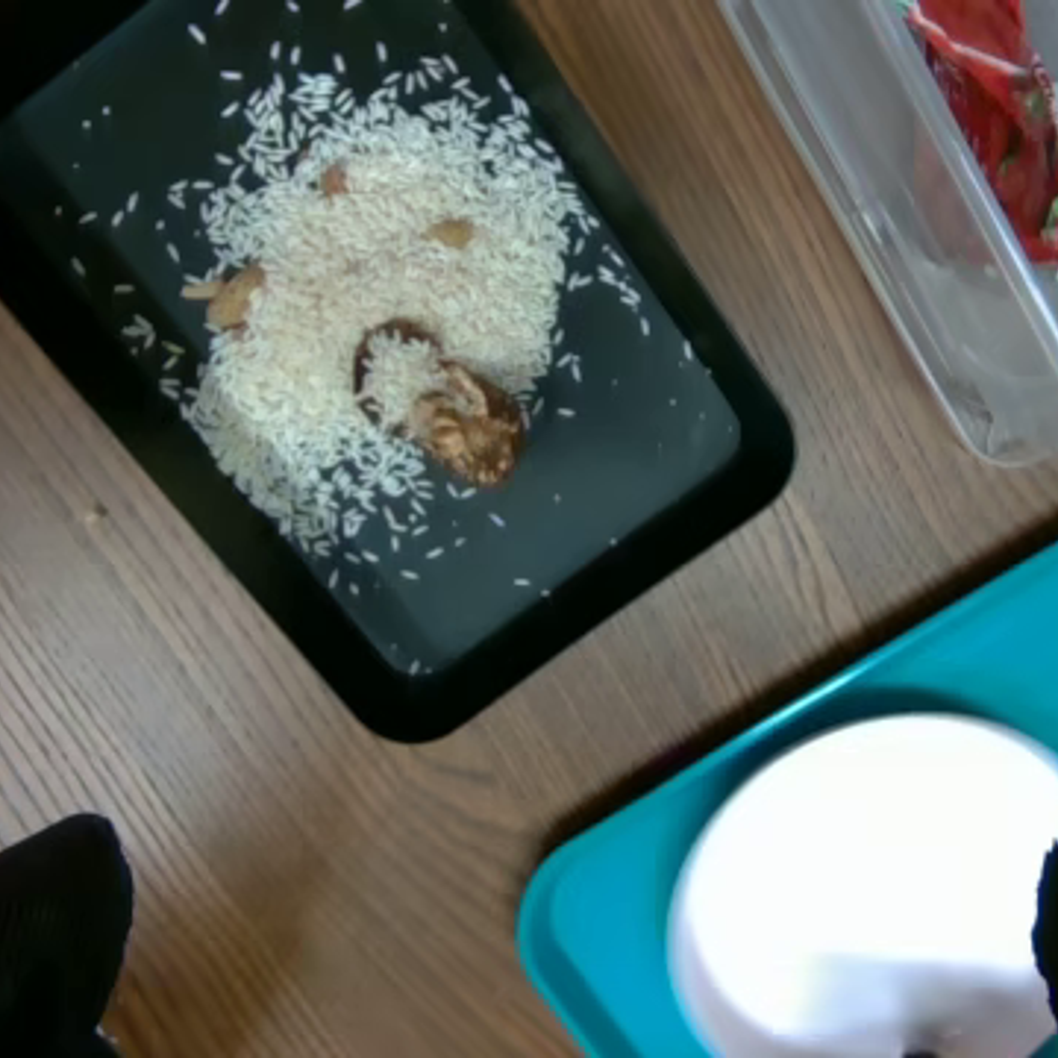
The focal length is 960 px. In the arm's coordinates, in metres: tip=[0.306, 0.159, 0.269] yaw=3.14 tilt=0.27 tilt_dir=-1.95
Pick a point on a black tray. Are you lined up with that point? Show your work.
Black tray: at (51, 113)
Spot straight below the gripper: (515, 475)
Offset right in the picture ≈ -0.156 m
Offset up in the picture ≈ 0.126 m
Picture right, in the arm's axes = (cos(yaw), sin(yaw)) = (cos(3.14), sin(3.14)) = (-1.000, 0.002)
Picture up, in the arm's axes = (-sin(yaw), cos(yaw)) = (-0.002, -1.000)
Move = offset right × picture right + offset up × picture up = -0.156 × (-1.000, 0.002) + 0.126 × (-0.002, -1.000) = (0.156, -0.126) m
New position = tip + move = (0.306, 0.159) + (0.156, -0.126) = (0.462, 0.033) m
Length of the move = √(0.156² + (-0.126)²) = 0.201 m
Lined up (within 0.02 m)? 0.201 ≥ 0.02, so no
